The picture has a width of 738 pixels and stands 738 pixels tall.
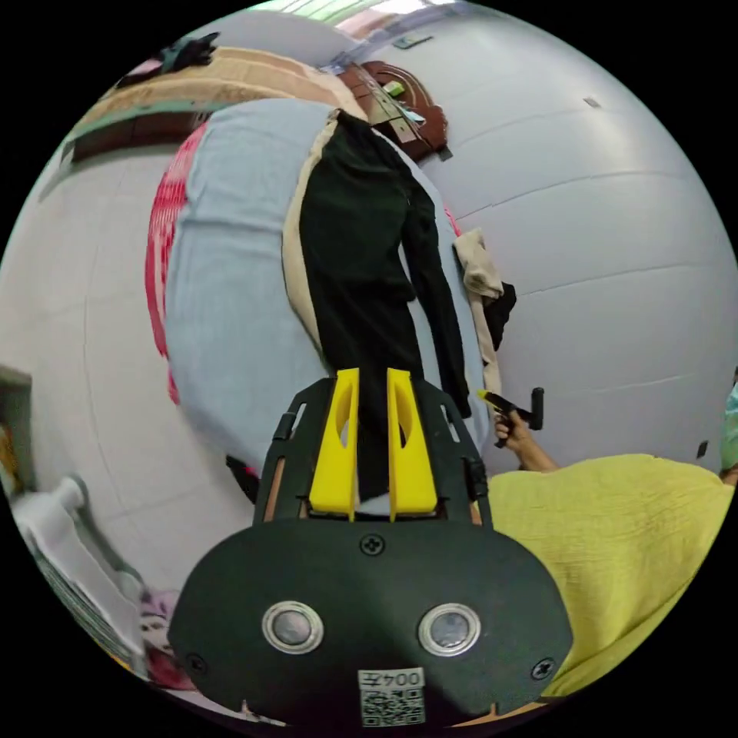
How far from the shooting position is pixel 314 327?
0.701 feet

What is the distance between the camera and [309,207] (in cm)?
21.2

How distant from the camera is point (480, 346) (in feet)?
2.15

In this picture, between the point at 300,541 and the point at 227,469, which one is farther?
the point at 227,469

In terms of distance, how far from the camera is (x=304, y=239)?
0.682 feet

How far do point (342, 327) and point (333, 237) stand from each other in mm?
116

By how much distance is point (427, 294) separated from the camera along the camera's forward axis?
386 millimetres

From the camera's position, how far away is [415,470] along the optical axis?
7.0cm

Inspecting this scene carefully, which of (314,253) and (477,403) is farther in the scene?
(477,403)

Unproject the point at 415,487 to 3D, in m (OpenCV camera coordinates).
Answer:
(0.014, 0.037, 0.065)

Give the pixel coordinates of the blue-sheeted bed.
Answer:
(231, 307)

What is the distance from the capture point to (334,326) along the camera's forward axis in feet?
0.74

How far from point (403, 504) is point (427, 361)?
337 millimetres

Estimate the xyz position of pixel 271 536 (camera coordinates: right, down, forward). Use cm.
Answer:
(-2.7, 4.3, 4.5)

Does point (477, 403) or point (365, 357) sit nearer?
point (365, 357)

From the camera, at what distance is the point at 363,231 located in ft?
0.86

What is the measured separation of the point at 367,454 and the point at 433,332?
0.27 meters

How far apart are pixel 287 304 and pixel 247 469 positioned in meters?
0.16
